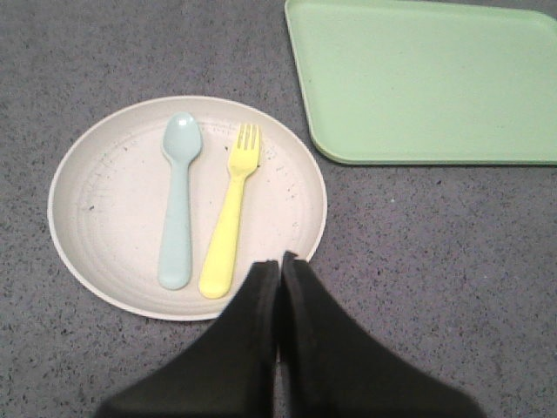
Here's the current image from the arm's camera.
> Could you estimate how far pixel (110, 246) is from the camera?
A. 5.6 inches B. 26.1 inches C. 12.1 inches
C
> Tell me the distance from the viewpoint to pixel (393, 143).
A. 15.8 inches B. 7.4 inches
A
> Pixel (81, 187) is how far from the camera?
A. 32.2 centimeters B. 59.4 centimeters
A
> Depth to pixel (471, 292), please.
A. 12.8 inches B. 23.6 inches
A
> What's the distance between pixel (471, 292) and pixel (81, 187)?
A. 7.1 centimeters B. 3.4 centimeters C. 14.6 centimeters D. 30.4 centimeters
D
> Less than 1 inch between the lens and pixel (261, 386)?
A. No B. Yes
A
